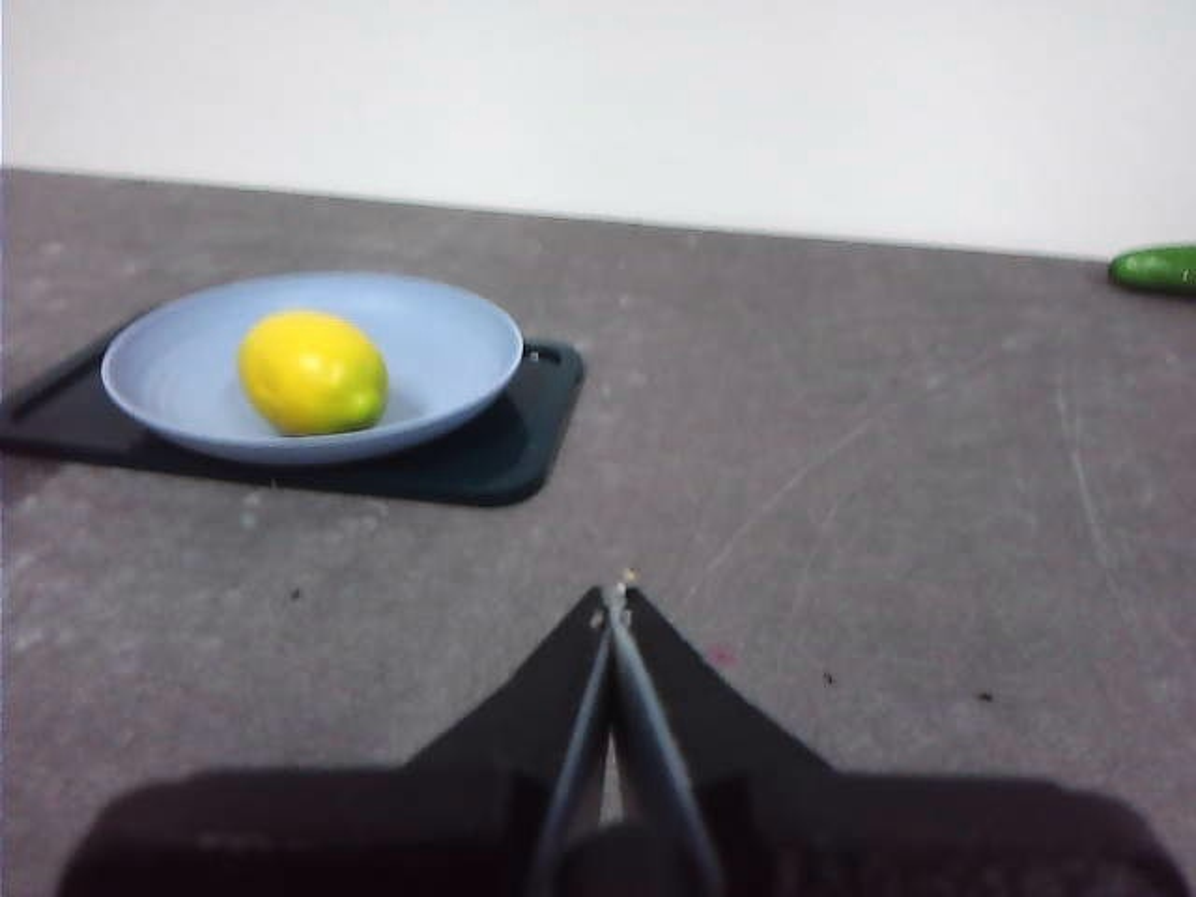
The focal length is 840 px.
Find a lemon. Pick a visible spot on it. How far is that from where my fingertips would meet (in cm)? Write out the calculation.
Where the fingertips would meet: pixel (619, 648), depth ≈ 12.3 cm
Lemon: pixel (313, 372), depth ≈ 36.8 cm
Ahead = object depth - fingertip depth = 36.8 - 12.3 = 24.5 cm
Right of the fingertips ≈ -13.2 cm
Down from the fingertips ≈ -6.2 cm
Distance = √(ahead² + right² + down²) = √(24.5² + (-13.2)² + (-6.2)²) = 28.5 cm
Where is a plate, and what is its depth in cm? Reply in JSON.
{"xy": [451, 346], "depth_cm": 47.5}
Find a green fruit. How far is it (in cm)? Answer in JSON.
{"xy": [1165, 270], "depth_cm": 63.8}
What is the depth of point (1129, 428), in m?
0.462
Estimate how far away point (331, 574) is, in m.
0.331
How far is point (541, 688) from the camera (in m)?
0.095
